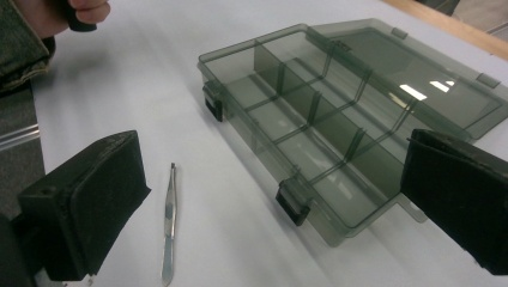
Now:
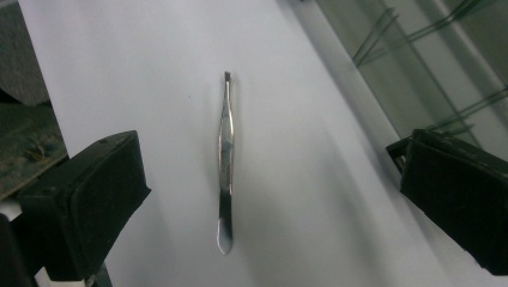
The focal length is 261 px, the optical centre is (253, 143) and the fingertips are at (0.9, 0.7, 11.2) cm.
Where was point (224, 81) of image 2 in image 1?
[171, 169]
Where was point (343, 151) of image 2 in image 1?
[250, 204]
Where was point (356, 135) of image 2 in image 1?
[258, 194]
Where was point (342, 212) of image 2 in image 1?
[253, 244]
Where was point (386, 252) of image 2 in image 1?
[286, 270]
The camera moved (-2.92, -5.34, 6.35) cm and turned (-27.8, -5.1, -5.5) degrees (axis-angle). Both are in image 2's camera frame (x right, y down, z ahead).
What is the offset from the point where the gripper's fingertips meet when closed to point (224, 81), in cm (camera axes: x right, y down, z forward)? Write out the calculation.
Same point in image 1: (171, 169)
Lens distortion: small
Without the rotation = (171, 169) rotated by (27.8, 5.1, 5.5) degrees = (195, 30)
Shift in y = 30 - 81 = -51 px
Pixels from centre = 30 - 143 = -113 px
Depth = (focal length × move down - pixels from centre × move ahead) / shift = (261 × (-5.34) - (-113) × 6.35) / (-51) = (-1393.74 - (-717.55)) / (-51) = -676.19 / (-51) = 13.3 cm
Right of the camera = (x - centre x) × depth / focal length = (224 - 253) × 13.3 / 261 = -1.5 cm
Down from the camera = (y - centre y) × depth / focal length = (81 - 143) × 13.3 / 261 = -3.2 cm
From the fingertips = (right, down, depth) - fingertips = (-1.5, -3.2, 13.3) - (0.9, 0.7, 11.2) = (-2.4, -3.9, 2.1) cm
Would closing now pinch that exact spot? no
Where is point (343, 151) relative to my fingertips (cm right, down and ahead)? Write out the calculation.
Same point in image 1: (250, 204)
Lens distortion: small
Without the rotation = (250, 204) rotated by (27.8, 5.1, 5.5) degrees = (274, 75)
Shift in y = 75 - 151 = -76 px
Pixels from centre = 75 - 143 = -68 px
Depth = (focal length × move down - pixels from centre × move ahead) / shift = (261 × (-5.34) - (-68) × 6.35) / (-76) = (-1393.74 - (-431.8)) / (-76) = -961.94 / (-76) = 12.7 cm
Right of the camera = (x - centre x) × depth / focal length = (343 - 253) × 12.7 / 261 = 4.4 cm
Down from the camera = (y - centre y) × depth / focal length = (151 - 143) × 12.7 / 261 = 0.4 cm
From the fingertips = (right, down, depth) - fingertips = (4.4, 0.4, 12.7) - (0.9, 0.7, 11.2) = (3.5, -0.3, 1.5) cm
Would closing now pinch that exact spot? maybe
